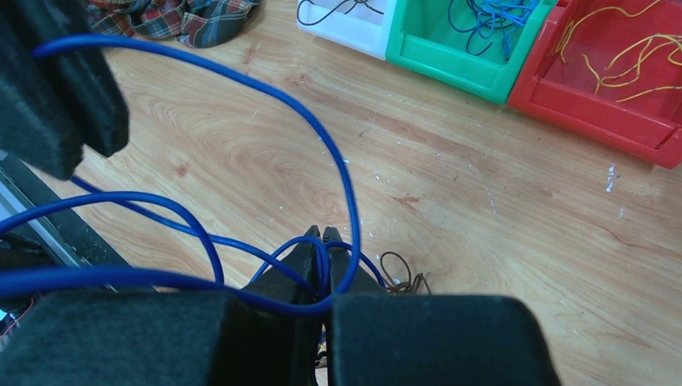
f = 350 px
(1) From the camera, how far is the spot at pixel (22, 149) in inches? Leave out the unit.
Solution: 2.6
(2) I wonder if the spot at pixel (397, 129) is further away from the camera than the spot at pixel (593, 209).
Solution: yes
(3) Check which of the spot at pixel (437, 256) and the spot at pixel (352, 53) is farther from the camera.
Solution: spot at pixel (352, 53)
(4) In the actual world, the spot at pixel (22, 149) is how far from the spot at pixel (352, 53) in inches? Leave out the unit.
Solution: 14.3
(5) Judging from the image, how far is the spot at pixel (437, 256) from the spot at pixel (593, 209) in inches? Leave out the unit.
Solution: 4.9
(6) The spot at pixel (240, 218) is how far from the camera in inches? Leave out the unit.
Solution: 14.0
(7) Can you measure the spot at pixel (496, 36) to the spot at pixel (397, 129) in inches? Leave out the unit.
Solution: 5.3
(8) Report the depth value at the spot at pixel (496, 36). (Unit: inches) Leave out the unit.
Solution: 13.3
